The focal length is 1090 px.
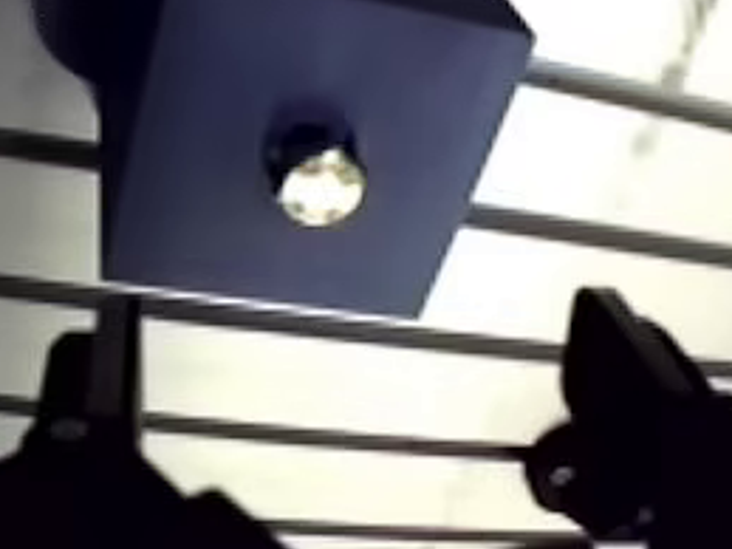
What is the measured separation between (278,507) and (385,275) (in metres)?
0.182

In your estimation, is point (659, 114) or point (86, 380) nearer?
point (86, 380)

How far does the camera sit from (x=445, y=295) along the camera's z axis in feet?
1.136

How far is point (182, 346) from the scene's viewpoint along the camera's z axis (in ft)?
1.108

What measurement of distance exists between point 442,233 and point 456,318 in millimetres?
118

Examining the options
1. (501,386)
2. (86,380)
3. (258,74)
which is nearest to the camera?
(86,380)

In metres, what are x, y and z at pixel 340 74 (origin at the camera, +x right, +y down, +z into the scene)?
(-0.005, -0.038, 0.208)

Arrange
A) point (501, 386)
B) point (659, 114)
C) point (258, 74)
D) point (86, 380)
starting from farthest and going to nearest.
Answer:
point (501, 386) → point (659, 114) → point (258, 74) → point (86, 380)

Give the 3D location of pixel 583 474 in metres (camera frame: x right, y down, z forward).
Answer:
(0.083, 0.074, 0.398)

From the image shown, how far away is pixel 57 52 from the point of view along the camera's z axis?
0.254 meters

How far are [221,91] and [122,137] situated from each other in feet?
0.085

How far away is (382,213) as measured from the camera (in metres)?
0.231

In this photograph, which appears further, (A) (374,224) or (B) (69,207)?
(B) (69,207)

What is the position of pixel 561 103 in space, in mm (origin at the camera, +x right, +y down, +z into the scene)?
(57, -48, 309)

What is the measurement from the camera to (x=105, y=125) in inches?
9.85

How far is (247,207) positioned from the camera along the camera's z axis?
22.3cm

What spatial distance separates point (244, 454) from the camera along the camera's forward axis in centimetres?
37.6

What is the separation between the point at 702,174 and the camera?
336 mm

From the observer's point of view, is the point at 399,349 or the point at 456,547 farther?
the point at 456,547

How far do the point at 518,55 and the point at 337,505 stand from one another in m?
0.233

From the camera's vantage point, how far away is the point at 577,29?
29.4 centimetres

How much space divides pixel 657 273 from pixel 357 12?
19.4 cm

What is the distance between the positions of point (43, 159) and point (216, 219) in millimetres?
88
